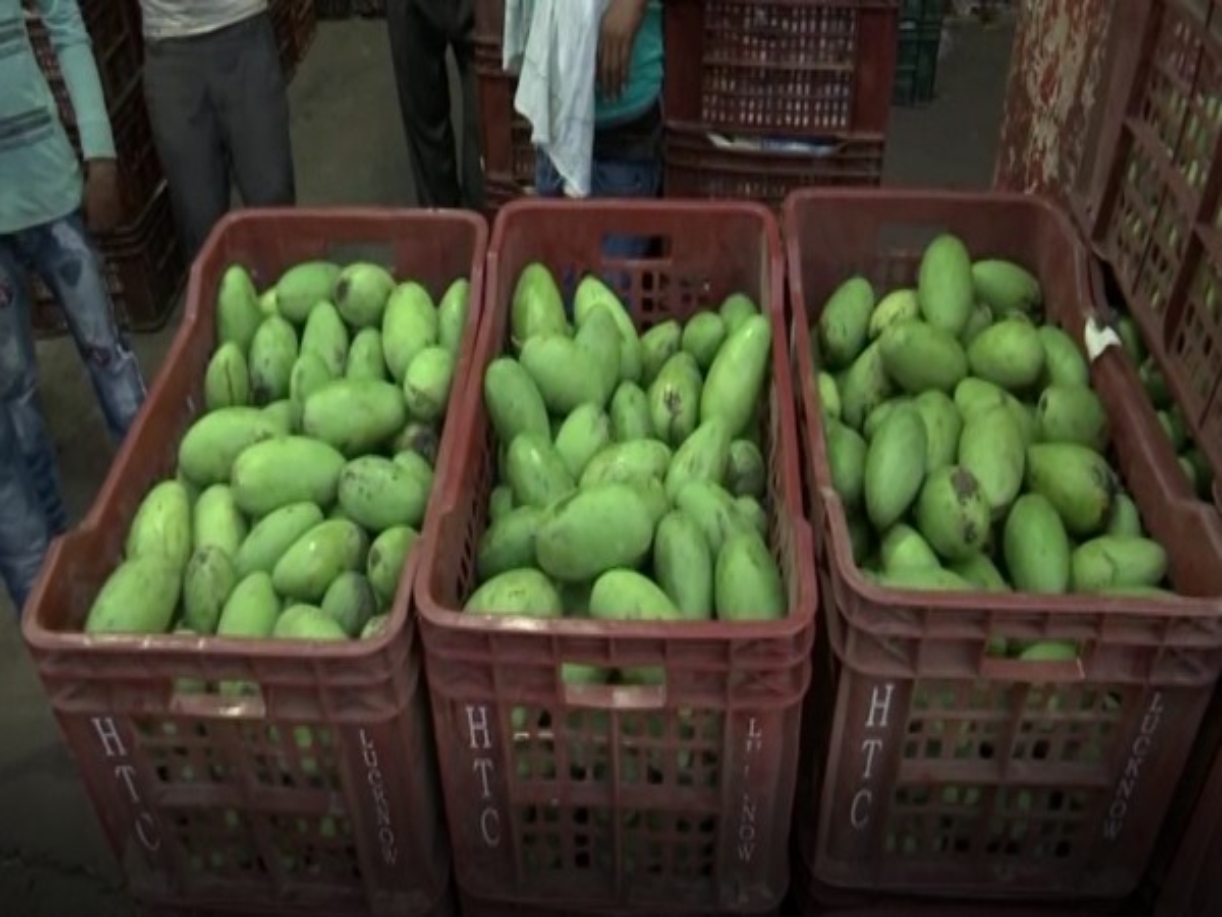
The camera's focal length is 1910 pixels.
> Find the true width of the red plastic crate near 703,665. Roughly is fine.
0.4 m
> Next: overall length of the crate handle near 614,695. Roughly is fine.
0.1 m
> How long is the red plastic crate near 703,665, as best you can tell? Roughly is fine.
0.7 m
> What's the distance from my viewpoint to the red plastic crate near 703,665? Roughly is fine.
1.8 m
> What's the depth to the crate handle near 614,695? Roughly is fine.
1.8 m
